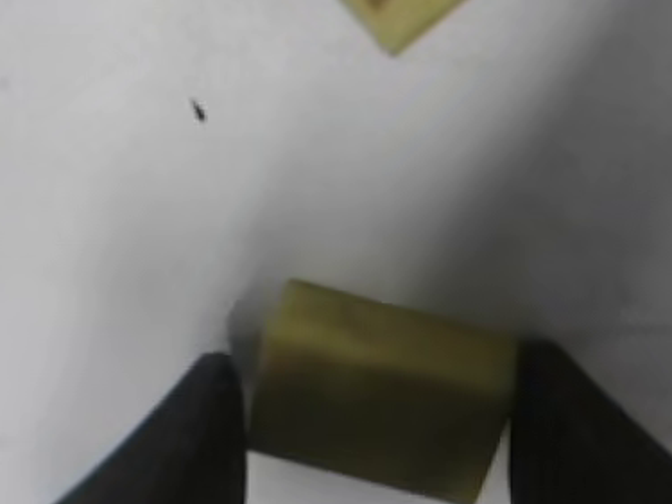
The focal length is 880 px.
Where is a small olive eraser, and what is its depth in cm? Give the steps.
Pixel: (380, 393)
Edges: (260, 361), (503, 425)
Apparent size = √((503 - 260)² + (425 - 361)²) = 251 px
Physical size ≈ 3.2 cm
Distance = focal length · physical size / apparent size = 880 · 3.2 / 251 = 11.2 cm
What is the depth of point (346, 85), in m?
0.104
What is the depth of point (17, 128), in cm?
11.2
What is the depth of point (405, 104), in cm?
10.4
